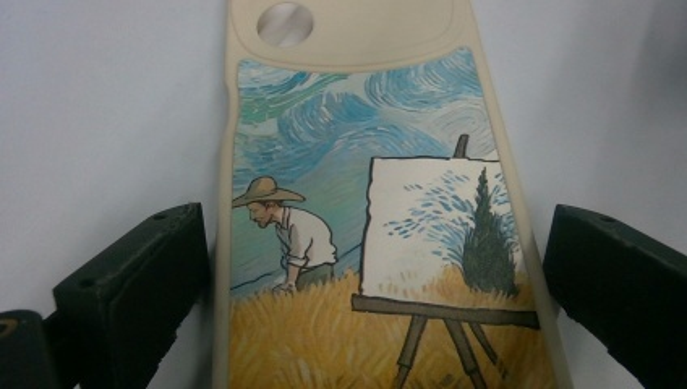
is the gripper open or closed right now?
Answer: it's open, with its two black fingers spread apart.
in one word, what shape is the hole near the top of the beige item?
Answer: round
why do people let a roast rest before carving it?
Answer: resting helps the meat hold on to its juices so it stays moist when you cut it.
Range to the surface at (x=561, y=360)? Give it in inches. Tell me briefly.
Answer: Close to 3 inches.
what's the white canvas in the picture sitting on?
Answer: a dark wooden easel
